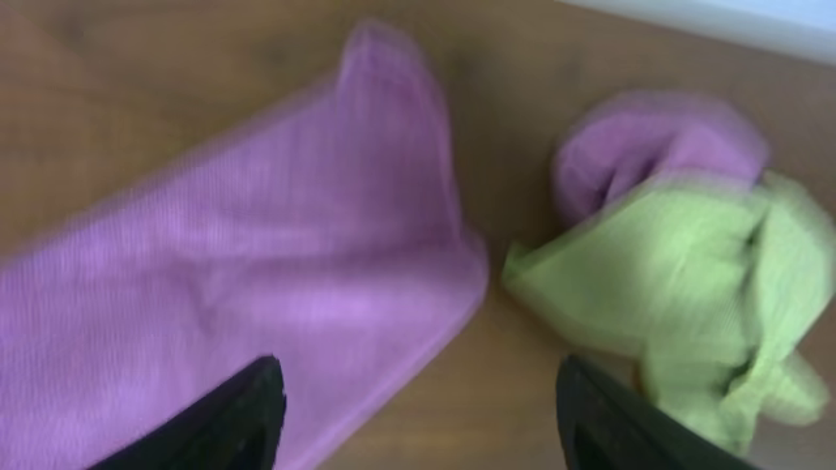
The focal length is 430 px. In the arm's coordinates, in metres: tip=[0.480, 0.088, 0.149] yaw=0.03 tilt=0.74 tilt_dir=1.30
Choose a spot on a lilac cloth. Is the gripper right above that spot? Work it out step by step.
Lilac cloth: at (291, 252)
Spot straight below the gripper: (342, 363)
Error right in the image ≈ -0.033 m
Error up in the image ≈ 0.063 m
Image right, in the arm's axes = (cos(yaw), sin(yaw)) = (cos(0.03), sin(0.03)) = (1.000, 0.030)
Image up, in the arm's axes = (-sin(yaw), cos(yaw)) = (-0.030, 1.000)
Move = error right × image right + error up × image up = -0.033 × (1.000, 0.030) + 0.063 × (-0.030, 1.000) = (-0.035, 0.062) m
Goal = tip + move = (0.480, 0.088) + (-0.035, 0.062) = (0.445, 0.150) m
Distance to move = √((-0.035)² + 0.062²) = 0.071 m
Lined up (within 0.02 m)? 0.071 ≥ 0.02, so no
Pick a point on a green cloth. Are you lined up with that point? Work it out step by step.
Green cloth: at (683, 285)
Spot straight below the gripper: (342, 363)
Error right in the image ≈ 0.208 m
Error up in the image ≈ 0.049 m
Image right, in the arm's axes = (cos(yaw), sin(yaw)) = (cos(0.03), sin(0.03)) = (1.000, 0.030)
Image up, in the arm's axes = (-sin(yaw), cos(yaw)) = (-0.030, 1.000)
Move = error right × image right + error up × image up = 0.208 × (1.000, 0.030) + 0.049 × (-0.030, 1.000) = (0.207, 0.055) m
Goal = tip + move = (0.480, 0.088) + (0.207, 0.055) = (0.687, 0.143) m
Distance to move = √(0.207² + 0.055²) = 0.214 m
Lined up (within 0.02 m)? 0.214 ≥ 0.02, so no
